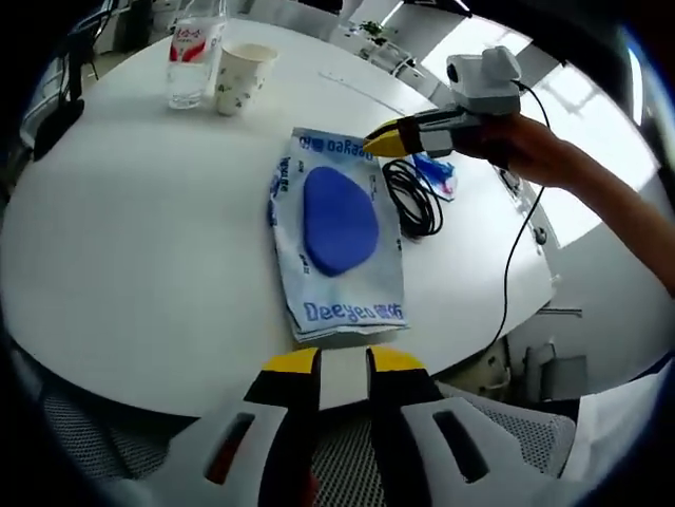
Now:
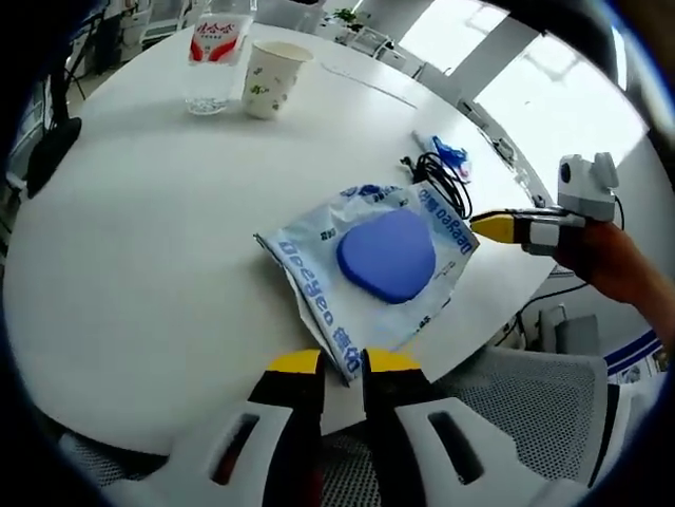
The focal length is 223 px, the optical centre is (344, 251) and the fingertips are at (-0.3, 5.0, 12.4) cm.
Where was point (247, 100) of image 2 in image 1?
[216, 97]
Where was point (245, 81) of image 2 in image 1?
[216, 80]
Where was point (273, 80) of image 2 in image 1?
[234, 80]
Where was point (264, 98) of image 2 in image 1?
[228, 96]
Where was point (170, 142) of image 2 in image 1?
[149, 131]
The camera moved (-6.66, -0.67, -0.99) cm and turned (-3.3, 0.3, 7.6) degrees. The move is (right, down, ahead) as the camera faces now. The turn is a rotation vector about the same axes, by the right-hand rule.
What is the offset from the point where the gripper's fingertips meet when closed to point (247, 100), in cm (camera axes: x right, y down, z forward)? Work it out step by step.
Same point in image 1: (216, 97)
Lens distortion: too large to triangulate
Depth by eye ≈ 17.4 cm
Right of the camera ≈ -10.0 cm
Down from the camera ≈ -15.5 cm
Offset = (right, down, depth) - fingertips = (-10.0, -15.5, 17.4) - (-0.3, 5.0, 12.4) = (-9.7, -20.5, 5.0) cm
Would closing now pinch that exact spot? no
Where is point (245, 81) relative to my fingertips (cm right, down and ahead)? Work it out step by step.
Same point in image 1: (216, 80)
Lens distortion: too large to triangulate
Depth by eye ≈ 16.0 cm
Right of the camera ≈ -10.1 cm
Down from the camera ≈ -17.2 cm
Offset = (right, down, depth) - fingertips = (-10.1, -17.2, 16.0) - (-0.3, 5.0, 12.4) = (-9.8, -22.2, 3.6) cm
Would closing now pinch that exact spot? no
